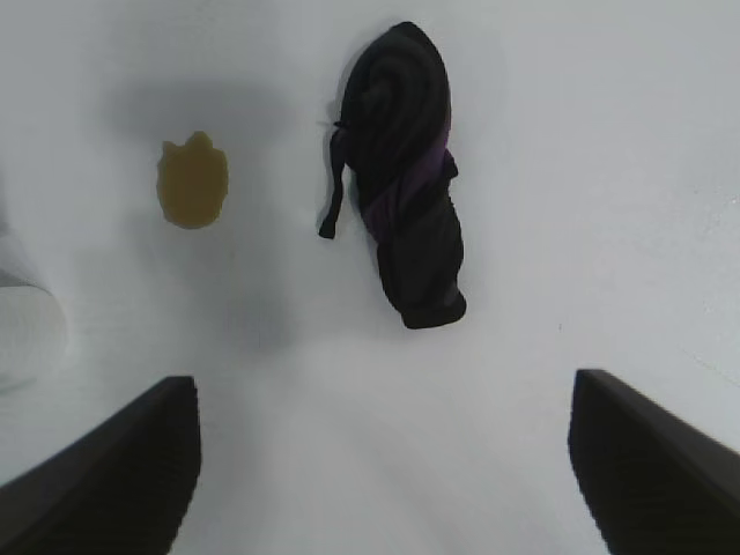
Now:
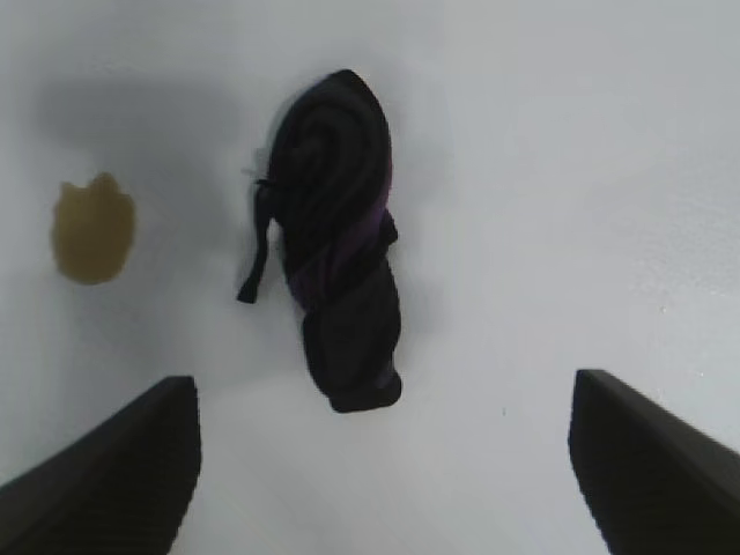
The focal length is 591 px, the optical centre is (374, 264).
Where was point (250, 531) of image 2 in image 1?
[337, 434]
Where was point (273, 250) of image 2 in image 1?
[347, 193]
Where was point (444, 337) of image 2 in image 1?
[503, 261]
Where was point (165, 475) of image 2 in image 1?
on the gripper
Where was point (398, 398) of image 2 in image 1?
[463, 315]
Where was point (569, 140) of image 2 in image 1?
[618, 73]
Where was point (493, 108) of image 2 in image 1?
[544, 47]
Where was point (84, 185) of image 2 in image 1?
[183, 143]
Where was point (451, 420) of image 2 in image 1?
[511, 335]
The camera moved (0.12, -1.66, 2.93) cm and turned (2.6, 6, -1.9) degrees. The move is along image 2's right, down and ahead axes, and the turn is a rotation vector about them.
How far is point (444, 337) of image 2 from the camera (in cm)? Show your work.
Match in image 1: (503, 261)
Lens distortion: small
With the camera's turn undone = (503, 261) rotated by (-2.6, -6, 1.9) degrees = (439, 291)
Shift in y = 291 - 337 = -46 px
Pixels from centre = 291 - 264 = 27 px
Depth = (focal length * move down - pixels from centre * move ahead) / shift = (591 * (-1.66) - 27 * 2.93) / (-46) = (-981.06 - 79.11) / (-46) = -1060.17 / (-46) = 23.0 cm
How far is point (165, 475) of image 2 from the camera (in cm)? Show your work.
Match in image 1: it moves with the camera, so can't triangulate
Depth ~ 10.4 cm
